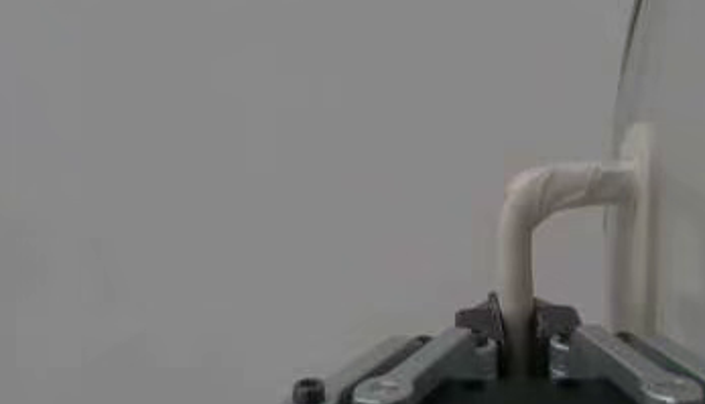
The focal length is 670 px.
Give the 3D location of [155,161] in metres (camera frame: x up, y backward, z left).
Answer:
(0.031, -0.527, 0.142)

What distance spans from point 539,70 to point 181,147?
273 millimetres

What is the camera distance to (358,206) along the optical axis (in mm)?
512

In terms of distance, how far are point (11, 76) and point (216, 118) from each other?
14.9cm

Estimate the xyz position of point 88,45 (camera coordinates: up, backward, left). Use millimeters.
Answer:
(115, -523, 190)

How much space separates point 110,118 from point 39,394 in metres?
0.214

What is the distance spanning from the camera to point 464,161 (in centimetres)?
50.2

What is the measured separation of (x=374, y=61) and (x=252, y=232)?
0.514ft

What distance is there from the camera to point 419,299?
515 mm

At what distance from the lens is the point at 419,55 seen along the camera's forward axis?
0.494m

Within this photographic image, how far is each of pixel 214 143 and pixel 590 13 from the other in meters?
0.299

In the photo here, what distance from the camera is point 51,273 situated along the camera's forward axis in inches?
21.44

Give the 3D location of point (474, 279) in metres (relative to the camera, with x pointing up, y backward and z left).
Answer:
(-0.059, -0.510, -0.094)

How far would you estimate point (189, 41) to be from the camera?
1.691ft

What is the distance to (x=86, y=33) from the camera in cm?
52.2

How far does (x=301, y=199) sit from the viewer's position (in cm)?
51.7

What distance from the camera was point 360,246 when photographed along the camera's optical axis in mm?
515

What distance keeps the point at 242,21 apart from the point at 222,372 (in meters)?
0.264
